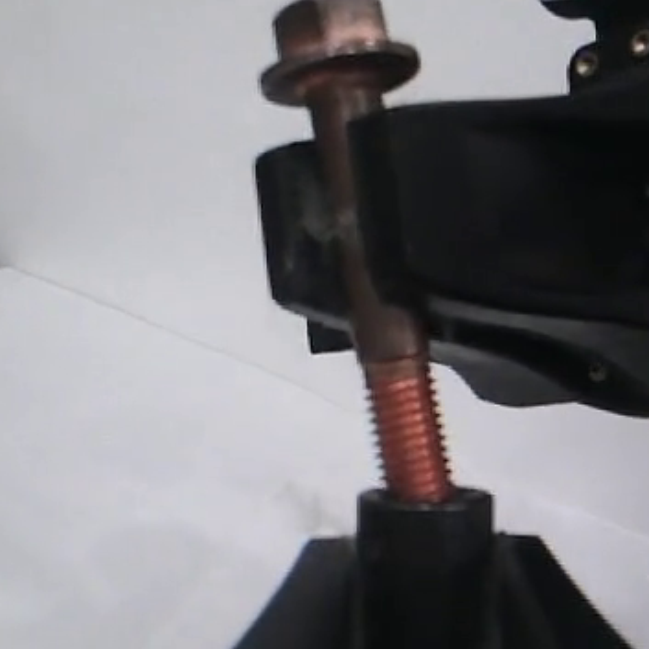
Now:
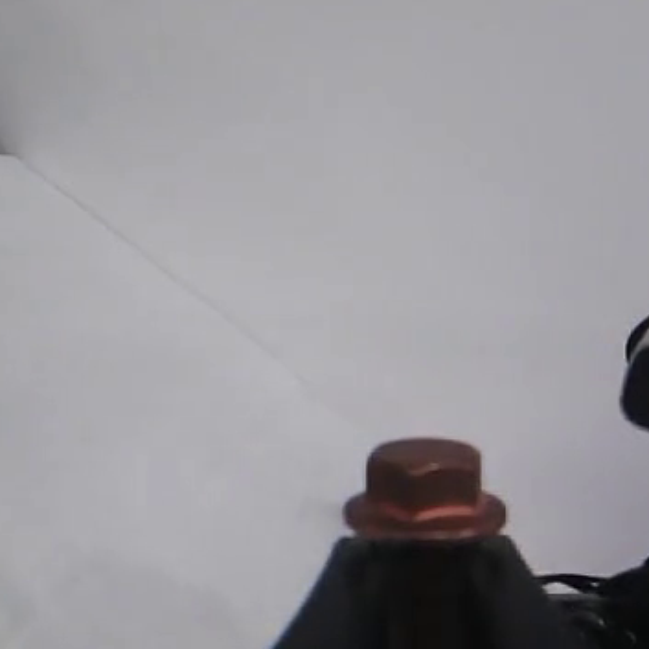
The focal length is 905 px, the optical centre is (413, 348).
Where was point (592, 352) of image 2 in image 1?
hidden
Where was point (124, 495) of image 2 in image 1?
[177, 551]
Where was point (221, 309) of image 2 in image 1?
[235, 355]
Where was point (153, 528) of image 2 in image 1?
[212, 575]
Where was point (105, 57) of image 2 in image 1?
[63, 151]
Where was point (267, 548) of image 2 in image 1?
hidden
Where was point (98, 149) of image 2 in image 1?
[81, 238]
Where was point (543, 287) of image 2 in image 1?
hidden
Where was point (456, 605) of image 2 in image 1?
on the gripper
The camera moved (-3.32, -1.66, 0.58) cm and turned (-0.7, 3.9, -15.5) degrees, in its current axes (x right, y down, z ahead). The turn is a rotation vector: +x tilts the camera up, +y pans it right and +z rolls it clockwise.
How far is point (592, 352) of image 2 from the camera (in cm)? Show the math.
Match in image 1: hidden, so can't triangulate
Estimated depth ~ 58.8 cm
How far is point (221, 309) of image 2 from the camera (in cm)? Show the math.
Match in image 1: (235, 355)
Lens distortion: small
Without the rotation = (235, 355) rotated by (0.7, -3.9, 15.5) degrees = (177, 287)
Parallax in x = 177 - 221 = -44 px
Pixels from centre = 177 - 413 = -236 px
Depth = (focal length * move right - pixels from centre * move ahead) / parallax = (905 * (-3.32) - (-236) * 0.58) / (-44) = (-3004.6 - (-136.88)) / (-44) = -2867.72 / (-44) = 65.2 cm
